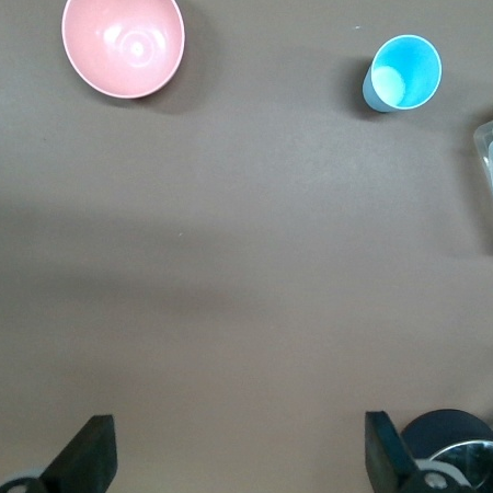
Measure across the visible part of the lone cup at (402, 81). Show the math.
Actual span ≈ 8.2 cm
Endpoints: (402, 35), (402, 110)
Span in pixels = 110 − 35 = 75 px
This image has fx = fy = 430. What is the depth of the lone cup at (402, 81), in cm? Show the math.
Depth = focal length × actual span / span in pixels = 430 × 8.2 / 75 = 47.0 cm
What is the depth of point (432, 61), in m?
0.47
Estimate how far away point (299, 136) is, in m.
0.54
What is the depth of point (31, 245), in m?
0.56
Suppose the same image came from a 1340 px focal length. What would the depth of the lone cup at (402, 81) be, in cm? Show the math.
Depth = focal length × actual span / span in pixels = 1340 × 8.2 / 75 = 146.5 cm
